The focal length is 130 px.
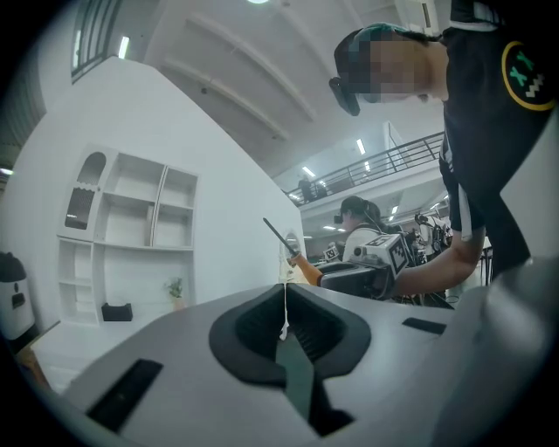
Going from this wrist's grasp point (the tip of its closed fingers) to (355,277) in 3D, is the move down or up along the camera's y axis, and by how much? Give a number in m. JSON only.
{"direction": "down", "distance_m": 0.039}

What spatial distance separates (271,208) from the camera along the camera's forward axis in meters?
2.245

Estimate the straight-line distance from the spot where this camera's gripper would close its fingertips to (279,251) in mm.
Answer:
2074

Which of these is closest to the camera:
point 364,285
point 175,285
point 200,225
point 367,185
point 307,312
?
point 307,312

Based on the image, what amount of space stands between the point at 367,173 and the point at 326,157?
1.715 meters

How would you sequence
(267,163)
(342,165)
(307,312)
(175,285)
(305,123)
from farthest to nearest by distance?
(267,163) → (342,165) → (305,123) → (175,285) → (307,312)

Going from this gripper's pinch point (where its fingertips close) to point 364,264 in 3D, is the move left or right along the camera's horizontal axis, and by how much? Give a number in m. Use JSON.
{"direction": "right", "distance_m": 0.158}

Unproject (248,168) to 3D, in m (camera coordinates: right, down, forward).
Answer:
(-0.530, -0.865, 2.018)

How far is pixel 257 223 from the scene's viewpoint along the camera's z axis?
74.07 inches

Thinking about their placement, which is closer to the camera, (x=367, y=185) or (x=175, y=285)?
(x=175, y=285)

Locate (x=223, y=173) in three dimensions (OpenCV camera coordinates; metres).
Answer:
(-0.754, -0.626, 1.577)

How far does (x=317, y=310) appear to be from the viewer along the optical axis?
0.235 ft

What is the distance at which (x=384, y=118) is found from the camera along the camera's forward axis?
133.48 inches

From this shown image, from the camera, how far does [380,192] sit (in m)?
3.384

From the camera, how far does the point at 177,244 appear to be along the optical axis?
0.992m

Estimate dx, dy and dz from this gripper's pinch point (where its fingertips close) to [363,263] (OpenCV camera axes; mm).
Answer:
(159, 31, 125)

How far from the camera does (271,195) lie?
2.346m

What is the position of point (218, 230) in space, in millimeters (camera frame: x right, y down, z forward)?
(-685, 96, 1367)

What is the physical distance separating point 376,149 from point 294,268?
5.619 meters

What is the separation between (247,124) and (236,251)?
4.819 metres

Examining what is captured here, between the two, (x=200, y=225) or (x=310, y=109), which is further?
(x=310, y=109)

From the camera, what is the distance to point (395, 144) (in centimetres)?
364.8

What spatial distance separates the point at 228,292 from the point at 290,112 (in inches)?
219.91

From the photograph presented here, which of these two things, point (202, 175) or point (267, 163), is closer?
point (202, 175)

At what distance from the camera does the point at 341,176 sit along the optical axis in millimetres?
4586

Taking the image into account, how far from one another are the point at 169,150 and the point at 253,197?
125.1 centimetres

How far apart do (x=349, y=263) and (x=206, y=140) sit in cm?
199.7
